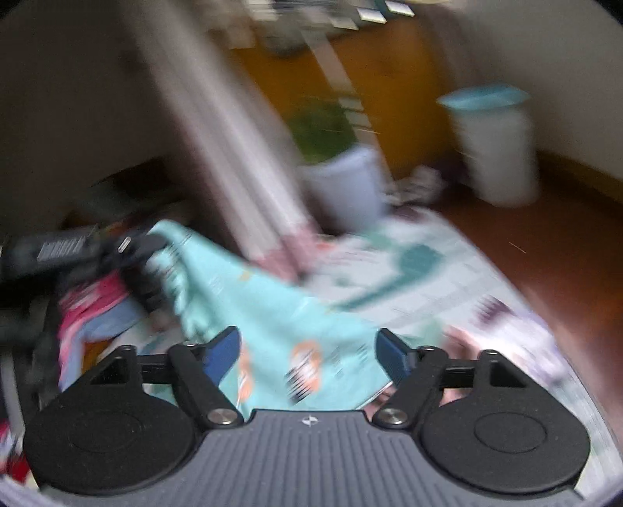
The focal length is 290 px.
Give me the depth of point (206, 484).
3.7 cm
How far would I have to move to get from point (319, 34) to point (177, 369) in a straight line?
160.4 cm
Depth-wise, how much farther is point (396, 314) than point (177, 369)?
67.5 cm
